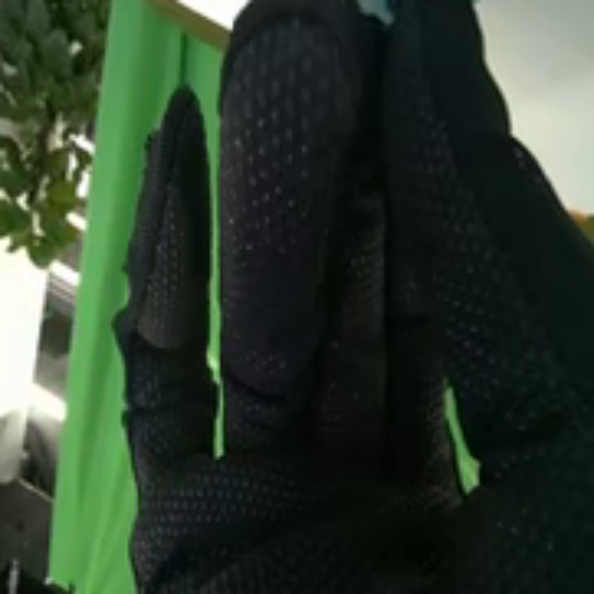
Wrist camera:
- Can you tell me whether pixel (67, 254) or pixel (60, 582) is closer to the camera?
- Pixel (60, 582)
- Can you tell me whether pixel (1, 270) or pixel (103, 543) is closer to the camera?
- Pixel (103, 543)
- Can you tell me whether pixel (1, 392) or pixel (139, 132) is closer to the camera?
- Pixel (139, 132)
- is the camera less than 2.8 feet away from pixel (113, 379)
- No
